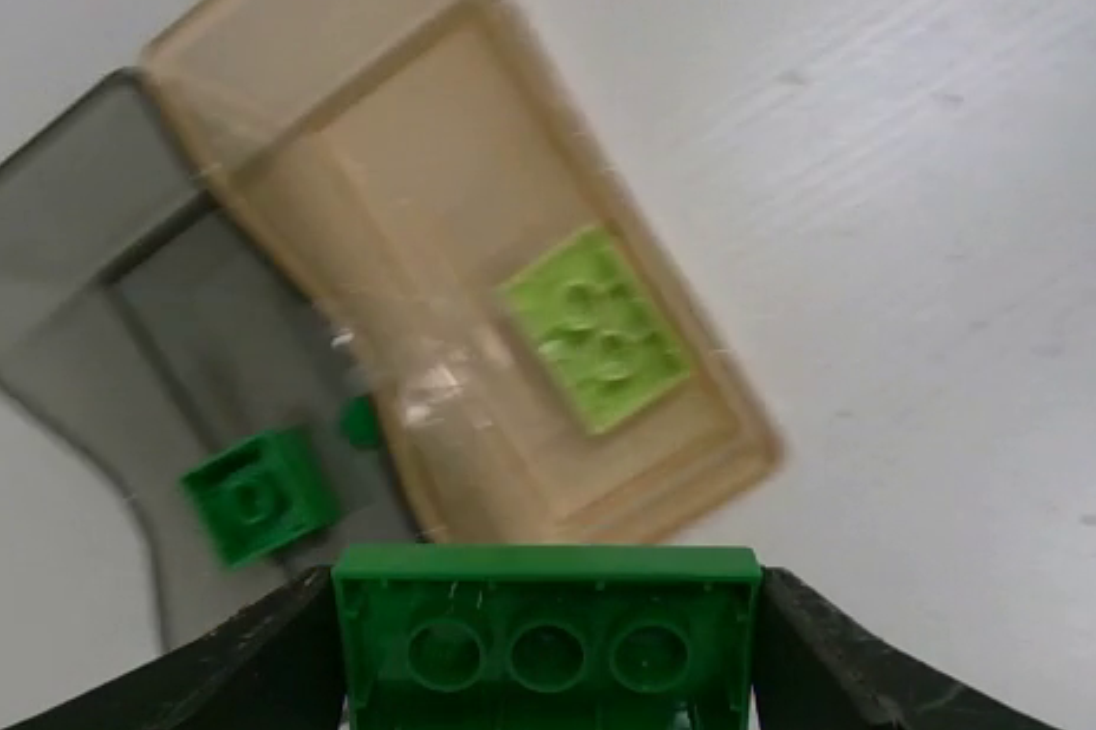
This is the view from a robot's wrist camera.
In reality, the tiny dark green lego at (258, 494) is 0.036m wide.
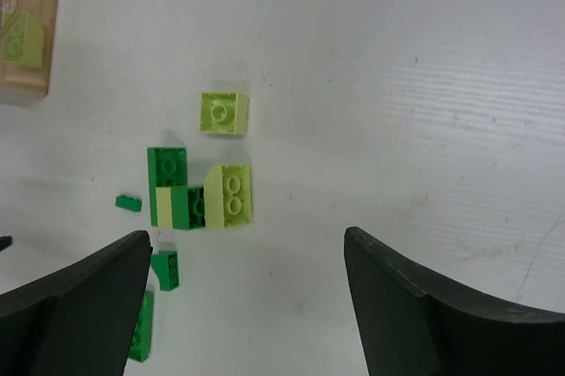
In reality, the dark green lego at (164, 262) is 0.019m wide.
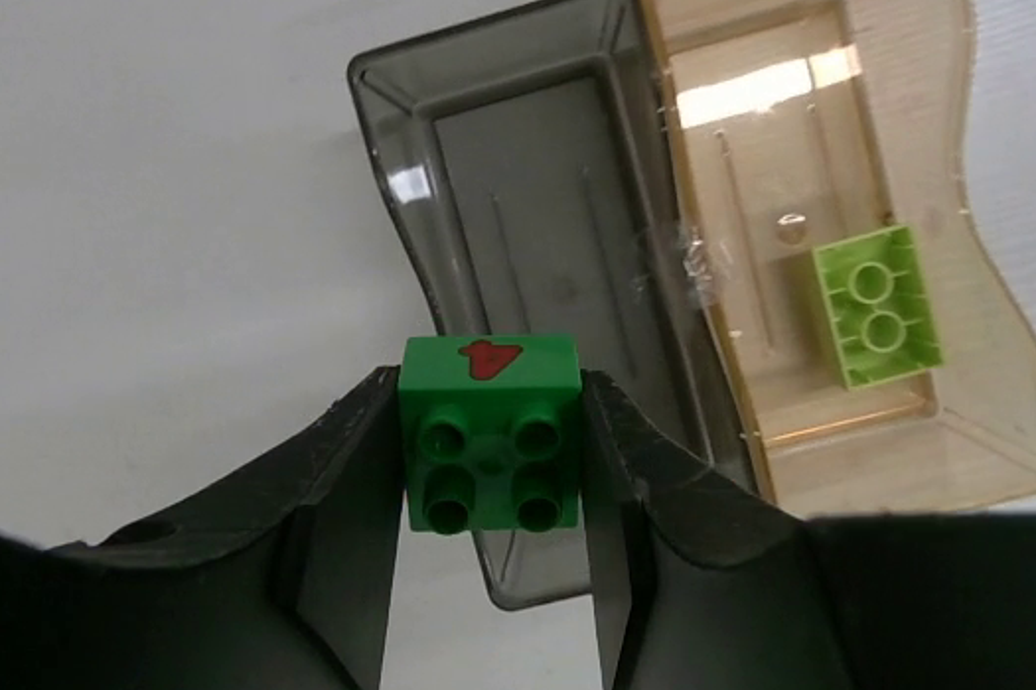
In reality, the small green brick at (873, 294) is 0.033m wide.
